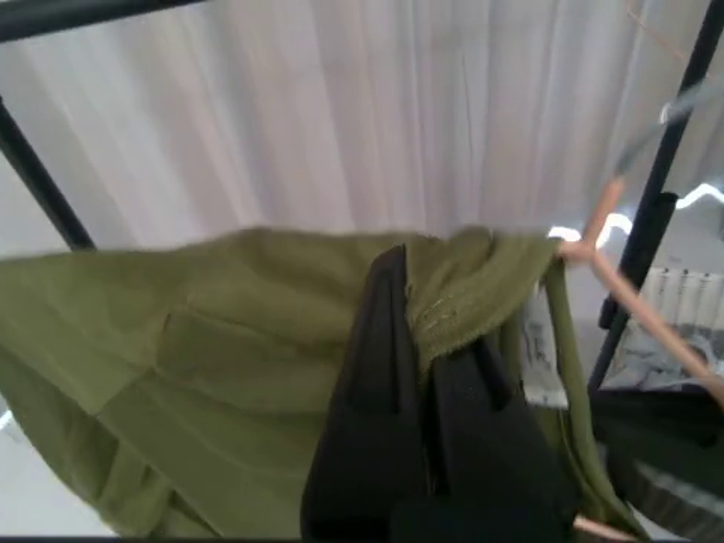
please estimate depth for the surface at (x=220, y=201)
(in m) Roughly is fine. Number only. 1.24
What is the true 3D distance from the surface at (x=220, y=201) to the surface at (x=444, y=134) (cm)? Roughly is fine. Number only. 60
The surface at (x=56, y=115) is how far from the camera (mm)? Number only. 1004
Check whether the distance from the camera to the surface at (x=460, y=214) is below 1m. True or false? false
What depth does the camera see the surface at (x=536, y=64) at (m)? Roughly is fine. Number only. 1.21
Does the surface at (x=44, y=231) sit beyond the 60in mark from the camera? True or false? false
